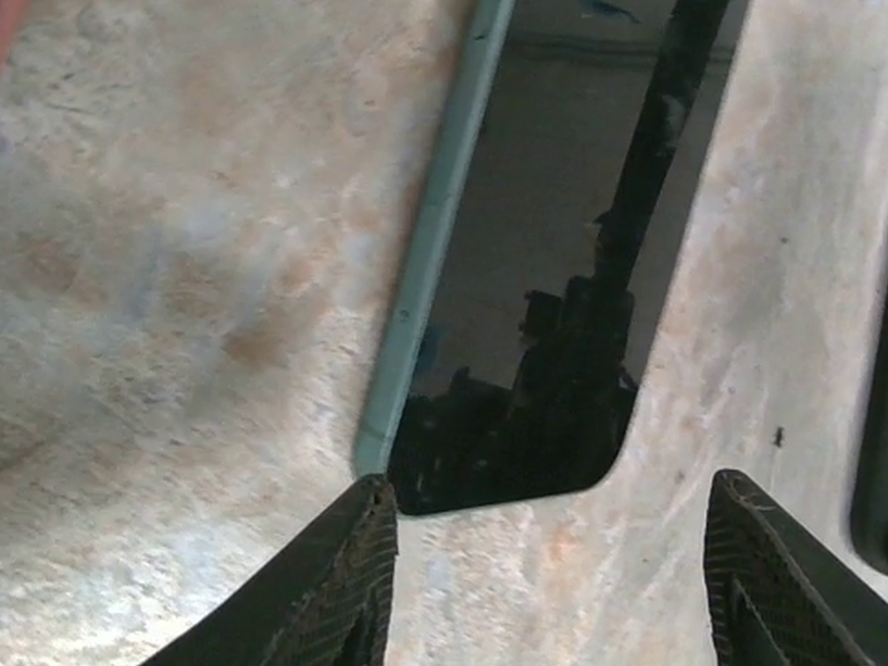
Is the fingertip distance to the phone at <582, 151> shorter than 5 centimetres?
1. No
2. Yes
1. No
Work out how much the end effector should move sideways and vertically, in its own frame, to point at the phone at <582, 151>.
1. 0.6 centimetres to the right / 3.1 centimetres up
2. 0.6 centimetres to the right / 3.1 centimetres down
1. 0.6 centimetres to the right / 3.1 centimetres up
